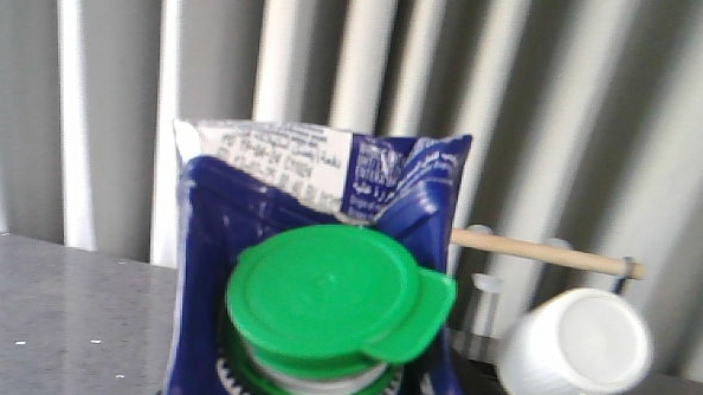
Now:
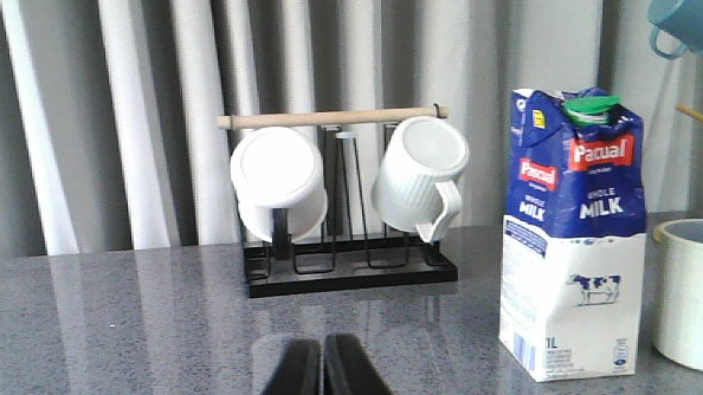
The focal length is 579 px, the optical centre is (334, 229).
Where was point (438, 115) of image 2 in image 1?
[627, 275]
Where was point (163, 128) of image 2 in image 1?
hidden
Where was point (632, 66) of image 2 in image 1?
out of view
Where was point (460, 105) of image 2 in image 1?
[668, 230]
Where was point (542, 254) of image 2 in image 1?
out of view
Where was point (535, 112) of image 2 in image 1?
out of view
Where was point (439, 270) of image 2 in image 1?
out of view
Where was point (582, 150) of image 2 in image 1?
out of view
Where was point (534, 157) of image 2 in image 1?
out of view
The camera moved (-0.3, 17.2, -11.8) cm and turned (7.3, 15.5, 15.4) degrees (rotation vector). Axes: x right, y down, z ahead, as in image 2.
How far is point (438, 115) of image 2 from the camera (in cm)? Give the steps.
Same point in image 1: (627, 275)
Lens distortion: small
Corrected for the turn = (627, 275) rotated by (-7.3, -15.5, -15.4) degrees = (464, 288)
Shift in y = 288 - 115 = 173 px
Pixels from centre = 288 - 229 = 59 px
Depth = (focal length × move down - pixels from centre × move ahead) / shift = (579 × 17.2 - 59 × (-11.8)) / 173 = (9958.8 - (-696.2)) / 173 = 10655 / 173 = 61.6 cm
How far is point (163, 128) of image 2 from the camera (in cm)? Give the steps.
Same point in image 1: hidden, so can't triangulate
Depth by eye ≈ 72.8 cm
